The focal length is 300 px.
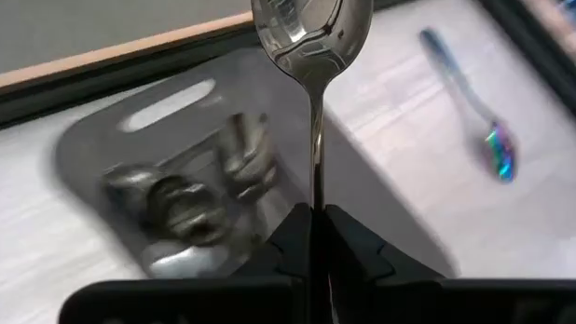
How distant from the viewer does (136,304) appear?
0.117 ft

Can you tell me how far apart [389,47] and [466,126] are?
0.120 metres

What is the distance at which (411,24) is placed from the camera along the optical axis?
0.357 m

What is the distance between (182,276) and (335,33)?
0.174 m

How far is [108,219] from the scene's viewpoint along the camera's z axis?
20.2cm

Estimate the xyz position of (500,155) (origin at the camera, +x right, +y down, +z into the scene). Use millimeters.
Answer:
(227, -7, 320)

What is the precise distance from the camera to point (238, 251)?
211mm

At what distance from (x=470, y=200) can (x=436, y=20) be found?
0.229 meters

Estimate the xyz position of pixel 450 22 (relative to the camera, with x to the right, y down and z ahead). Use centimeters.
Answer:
(20.5, -17.5, 37.8)

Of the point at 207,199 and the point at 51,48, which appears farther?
the point at 51,48

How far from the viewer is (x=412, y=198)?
0.904ft

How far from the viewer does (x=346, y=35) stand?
3.74 inches

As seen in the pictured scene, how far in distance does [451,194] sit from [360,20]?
0.248 metres

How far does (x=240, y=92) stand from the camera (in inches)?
9.97

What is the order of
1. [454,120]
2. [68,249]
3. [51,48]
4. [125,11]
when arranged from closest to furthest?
[68,249] < [51,48] < [125,11] < [454,120]

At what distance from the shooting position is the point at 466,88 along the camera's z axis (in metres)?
0.346

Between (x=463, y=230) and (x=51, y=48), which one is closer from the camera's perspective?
(x=51, y=48)
